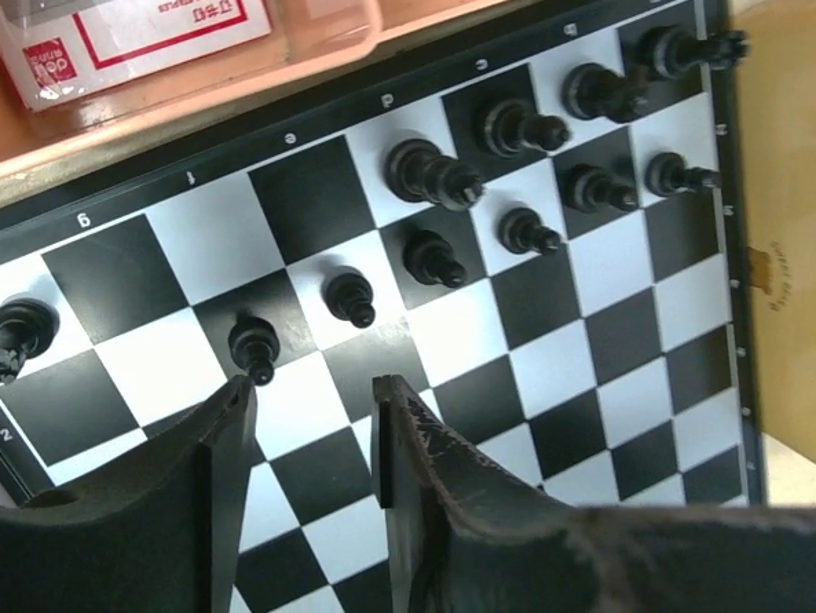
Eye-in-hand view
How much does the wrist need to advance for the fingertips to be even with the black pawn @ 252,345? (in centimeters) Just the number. 3.2
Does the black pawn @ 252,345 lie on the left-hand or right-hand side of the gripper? left
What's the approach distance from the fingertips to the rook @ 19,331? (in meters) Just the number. 0.019
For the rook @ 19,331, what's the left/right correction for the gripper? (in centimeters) left by 8.4
